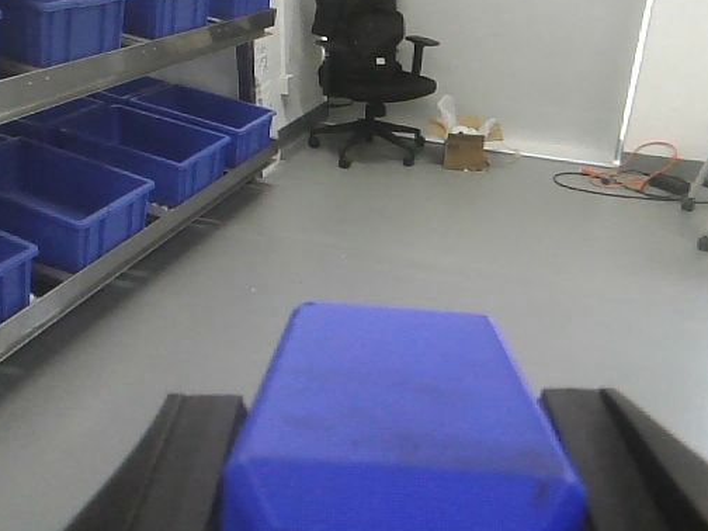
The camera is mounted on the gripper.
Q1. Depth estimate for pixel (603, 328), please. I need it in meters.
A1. 2.16

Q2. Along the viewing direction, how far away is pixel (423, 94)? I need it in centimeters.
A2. 337

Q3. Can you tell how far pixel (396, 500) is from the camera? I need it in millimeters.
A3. 76

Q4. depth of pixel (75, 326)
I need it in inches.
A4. 82

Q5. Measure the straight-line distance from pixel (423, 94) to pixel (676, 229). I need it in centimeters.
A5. 132

